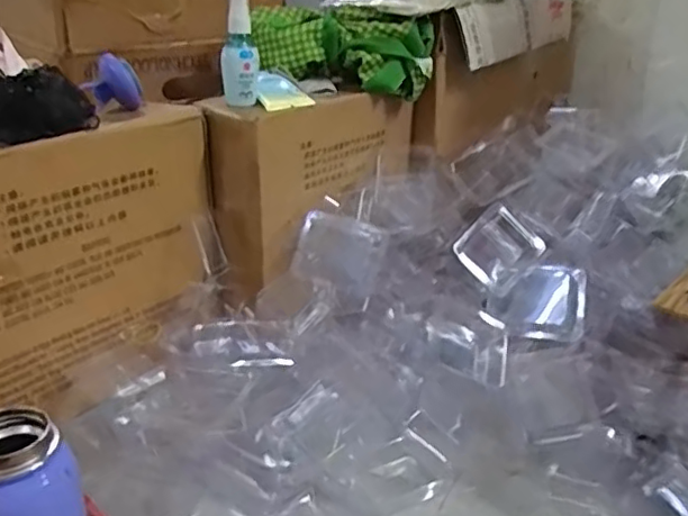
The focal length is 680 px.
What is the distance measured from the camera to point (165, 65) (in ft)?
3.003

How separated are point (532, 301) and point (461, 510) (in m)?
0.237

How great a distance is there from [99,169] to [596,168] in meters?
0.553

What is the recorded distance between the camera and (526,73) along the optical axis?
0.954 meters

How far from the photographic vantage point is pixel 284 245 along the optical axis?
77.0 centimetres

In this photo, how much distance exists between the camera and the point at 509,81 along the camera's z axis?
93.5cm

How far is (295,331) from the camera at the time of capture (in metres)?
0.702

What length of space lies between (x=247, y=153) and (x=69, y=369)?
284mm

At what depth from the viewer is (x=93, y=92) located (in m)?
0.688

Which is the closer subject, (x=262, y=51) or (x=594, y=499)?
(x=594, y=499)

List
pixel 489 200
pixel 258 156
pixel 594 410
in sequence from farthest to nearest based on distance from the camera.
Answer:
pixel 489 200
pixel 258 156
pixel 594 410

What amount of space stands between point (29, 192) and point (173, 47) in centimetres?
39.1

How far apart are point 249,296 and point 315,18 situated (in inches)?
13.93

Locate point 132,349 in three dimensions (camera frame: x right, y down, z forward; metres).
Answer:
(-0.223, 0.095, 0.712)

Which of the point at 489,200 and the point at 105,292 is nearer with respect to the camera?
the point at 105,292

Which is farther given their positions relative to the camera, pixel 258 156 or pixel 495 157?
pixel 495 157

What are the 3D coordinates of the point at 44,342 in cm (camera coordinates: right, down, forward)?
(-28.5, 8.0, 64.3)

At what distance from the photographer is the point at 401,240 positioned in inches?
29.60

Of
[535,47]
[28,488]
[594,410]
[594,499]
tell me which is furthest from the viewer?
[535,47]

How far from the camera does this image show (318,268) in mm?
739

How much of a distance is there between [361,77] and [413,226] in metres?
0.190

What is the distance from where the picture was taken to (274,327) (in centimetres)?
71.0

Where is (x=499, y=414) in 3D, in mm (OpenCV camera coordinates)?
(145, 145, 644)
